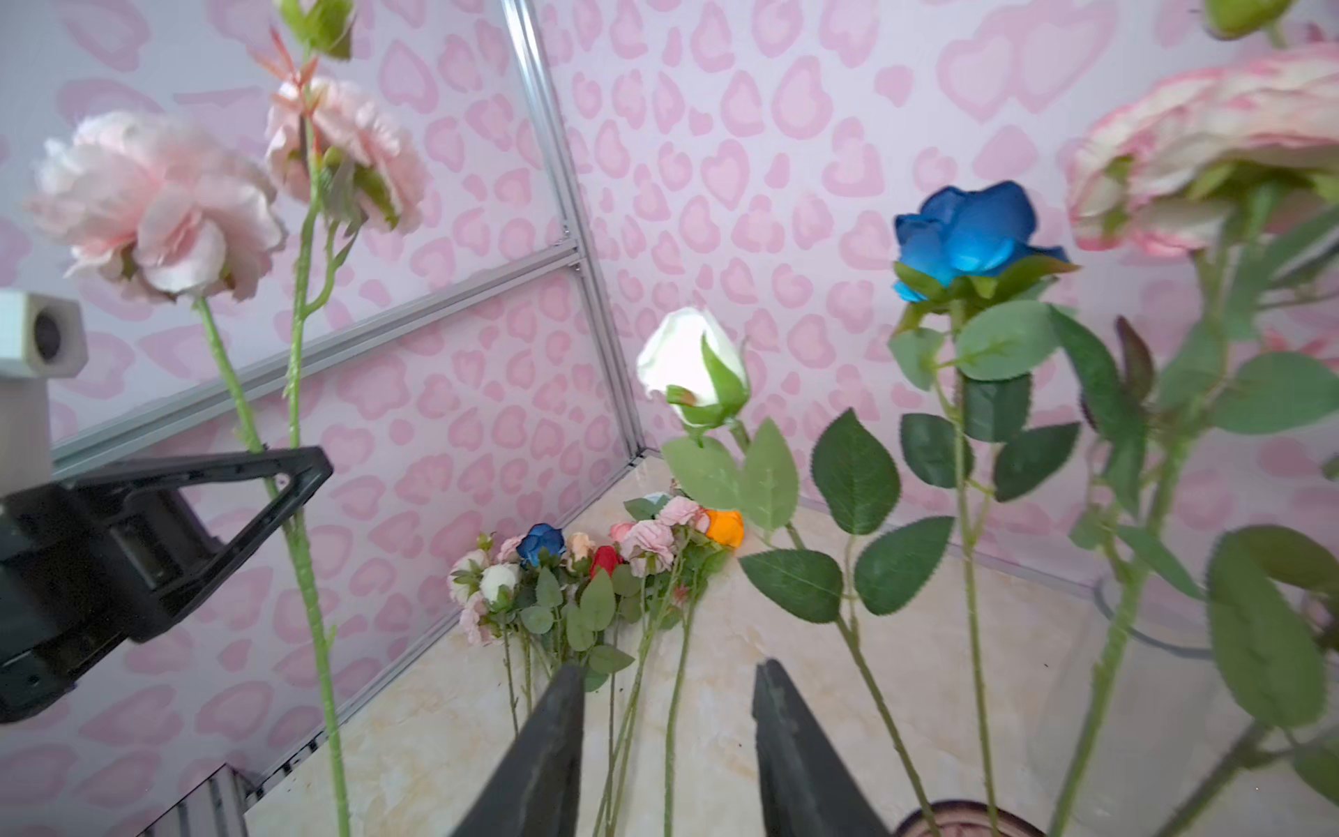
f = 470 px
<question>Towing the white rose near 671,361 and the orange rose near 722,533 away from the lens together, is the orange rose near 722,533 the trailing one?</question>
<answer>No</answer>
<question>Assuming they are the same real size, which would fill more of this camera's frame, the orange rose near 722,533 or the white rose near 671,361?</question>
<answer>The white rose</answer>
